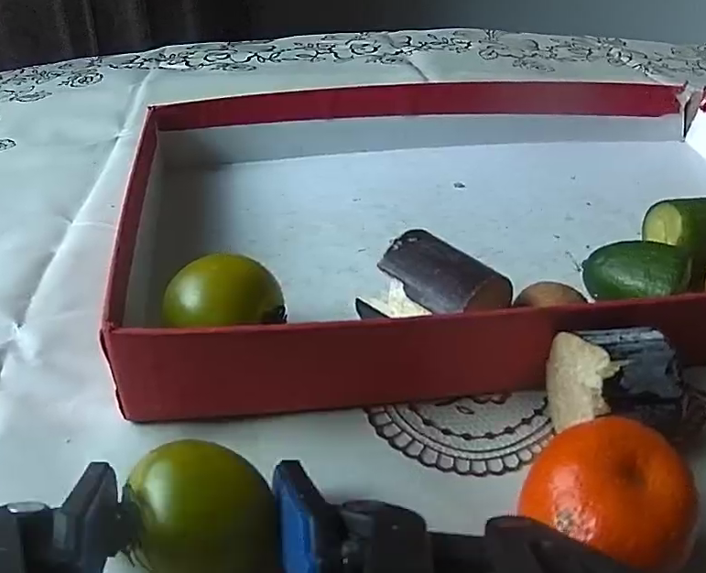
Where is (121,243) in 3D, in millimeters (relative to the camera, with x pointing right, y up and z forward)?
(-74, 14, 211)

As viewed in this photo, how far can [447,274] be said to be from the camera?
0.20 m

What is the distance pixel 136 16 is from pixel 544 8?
2.287 feet

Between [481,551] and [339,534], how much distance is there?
0.91 inches

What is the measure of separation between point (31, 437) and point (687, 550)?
17.9cm

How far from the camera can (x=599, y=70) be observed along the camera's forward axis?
1.715 feet

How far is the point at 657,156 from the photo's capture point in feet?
1.19

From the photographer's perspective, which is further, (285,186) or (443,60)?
(443,60)

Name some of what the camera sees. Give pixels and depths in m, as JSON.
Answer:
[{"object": "red tray", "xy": [400, 365], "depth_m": 0.187}, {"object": "green tomato", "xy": [203, 516], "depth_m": 0.128}]

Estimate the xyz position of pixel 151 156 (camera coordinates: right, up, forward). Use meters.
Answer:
(-0.089, 0.060, 0.295)

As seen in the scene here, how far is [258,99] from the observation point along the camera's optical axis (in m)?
0.33

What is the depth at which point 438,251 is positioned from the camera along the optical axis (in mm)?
204

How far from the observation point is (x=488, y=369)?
0.635 ft

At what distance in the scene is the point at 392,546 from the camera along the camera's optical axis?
9.1 centimetres

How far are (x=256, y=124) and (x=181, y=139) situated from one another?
0.04 m

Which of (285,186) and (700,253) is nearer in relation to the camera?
(700,253)

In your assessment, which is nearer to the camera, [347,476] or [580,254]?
[347,476]

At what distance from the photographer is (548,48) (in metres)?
0.58
